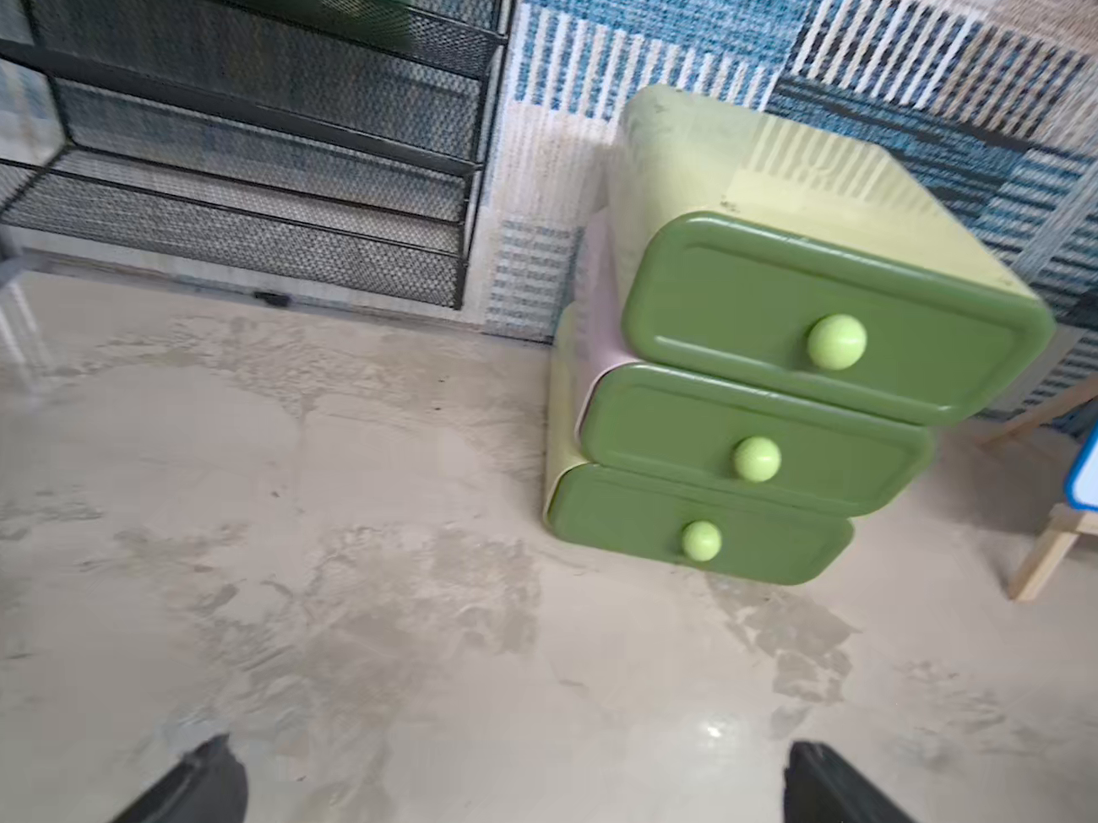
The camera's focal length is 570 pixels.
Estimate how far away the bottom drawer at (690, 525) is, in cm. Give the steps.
Physical size ≈ 19.5 cm
Opposite edges: (552, 496), (836, 557)
Apparent size = √((836 - 552)² + (557 - 496)²) = 290 px
Distance from the camera = focal length · physical size / apparent size = 570 · 19.5 / 290 = 38.3 cm
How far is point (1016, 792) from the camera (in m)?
0.34
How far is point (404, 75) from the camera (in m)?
0.43
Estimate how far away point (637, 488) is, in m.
0.34
